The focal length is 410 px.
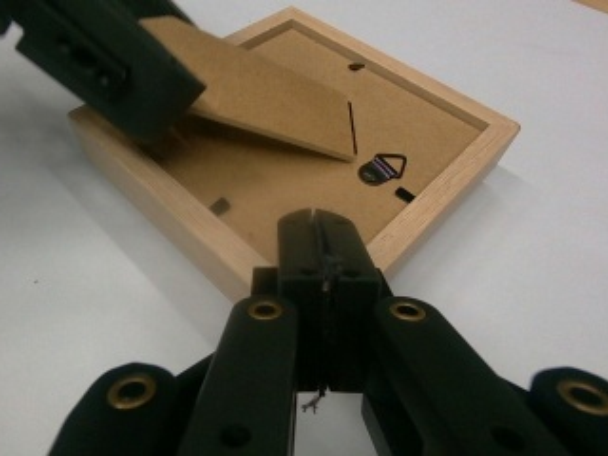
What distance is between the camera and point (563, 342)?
14.4 centimetres

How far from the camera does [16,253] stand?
5.56 inches

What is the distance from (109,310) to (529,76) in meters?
0.243

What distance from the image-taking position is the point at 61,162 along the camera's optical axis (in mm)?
169

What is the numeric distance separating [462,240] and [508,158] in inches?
2.23

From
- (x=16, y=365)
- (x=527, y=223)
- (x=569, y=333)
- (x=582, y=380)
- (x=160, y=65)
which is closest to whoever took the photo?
(x=582, y=380)

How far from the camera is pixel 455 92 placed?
0.170m

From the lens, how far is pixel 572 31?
0.272 metres

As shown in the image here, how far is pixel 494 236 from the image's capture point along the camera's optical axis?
6.61 inches

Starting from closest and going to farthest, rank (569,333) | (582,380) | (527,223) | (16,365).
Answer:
(582,380) → (16,365) → (569,333) → (527,223)

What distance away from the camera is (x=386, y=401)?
0.224ft

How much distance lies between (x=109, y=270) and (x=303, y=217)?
87 mm

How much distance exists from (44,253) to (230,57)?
96mm

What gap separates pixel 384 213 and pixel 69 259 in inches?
4.39

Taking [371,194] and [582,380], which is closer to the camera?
[582,380]

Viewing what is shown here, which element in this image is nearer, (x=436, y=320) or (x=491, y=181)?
(x=436, y=320)

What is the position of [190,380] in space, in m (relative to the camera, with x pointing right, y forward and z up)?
(-0.017, 0.062, -0.023)

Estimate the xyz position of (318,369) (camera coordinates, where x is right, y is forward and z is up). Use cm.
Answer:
(0.2, 7.6, -2.6)

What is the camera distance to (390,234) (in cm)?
12.6

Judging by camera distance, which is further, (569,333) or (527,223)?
(527,223)

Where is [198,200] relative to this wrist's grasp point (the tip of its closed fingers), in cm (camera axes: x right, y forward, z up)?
(-3.3, 1.4, 1.5)

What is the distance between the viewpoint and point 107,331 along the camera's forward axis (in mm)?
129

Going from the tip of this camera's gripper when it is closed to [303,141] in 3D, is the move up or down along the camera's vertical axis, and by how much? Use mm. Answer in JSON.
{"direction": "up", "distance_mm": 35}

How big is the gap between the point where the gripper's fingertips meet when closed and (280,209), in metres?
0.022

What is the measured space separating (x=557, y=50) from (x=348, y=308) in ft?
0.858

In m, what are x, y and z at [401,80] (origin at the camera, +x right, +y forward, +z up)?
(0.040, 0.174, 0.061)

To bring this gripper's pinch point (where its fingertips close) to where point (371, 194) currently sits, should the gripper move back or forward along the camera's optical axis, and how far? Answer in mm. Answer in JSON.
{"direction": "forward", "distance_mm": 26}
